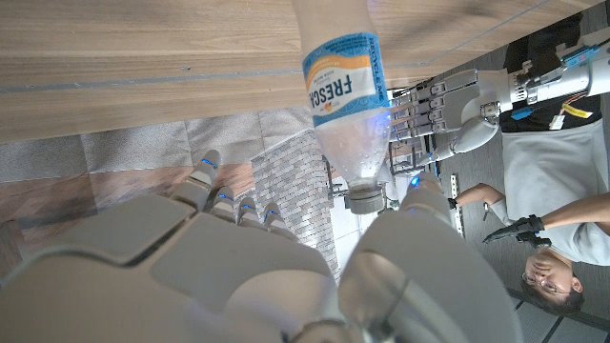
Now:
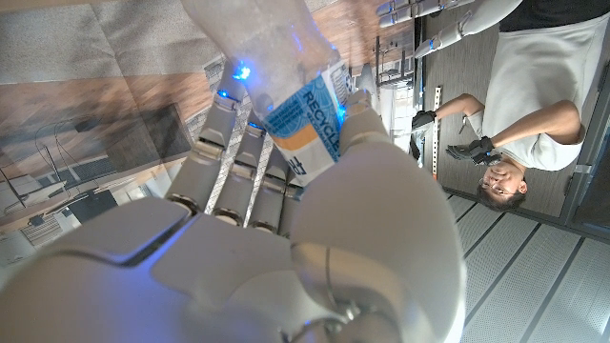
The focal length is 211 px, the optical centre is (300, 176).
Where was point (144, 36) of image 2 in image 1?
[213, 139]
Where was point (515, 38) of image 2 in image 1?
[518, 137]
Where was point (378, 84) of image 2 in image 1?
[393, 173]
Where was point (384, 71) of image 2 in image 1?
[398, 163]
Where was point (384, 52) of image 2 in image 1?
[396, 148]
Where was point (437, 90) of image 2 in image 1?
[453, 177]
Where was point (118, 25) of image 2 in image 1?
[198, 132]
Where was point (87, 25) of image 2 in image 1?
[179, 132]
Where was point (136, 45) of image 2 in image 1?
[207, 144]
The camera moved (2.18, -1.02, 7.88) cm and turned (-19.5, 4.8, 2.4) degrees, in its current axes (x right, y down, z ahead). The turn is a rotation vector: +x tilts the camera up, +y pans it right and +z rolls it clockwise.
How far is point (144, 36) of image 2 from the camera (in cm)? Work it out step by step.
Match in image 1: (213, 139)
Lens distortion: small, but non-square pixels can throw off triangulation
Estimated depth ≈ 45.5 cm
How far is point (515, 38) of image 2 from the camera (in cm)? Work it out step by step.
Match in image 1: (518, 137)
Lens distortion: small, but non-square pixels can throw off triangulation
Estimated depth ≈ 89.9 cm
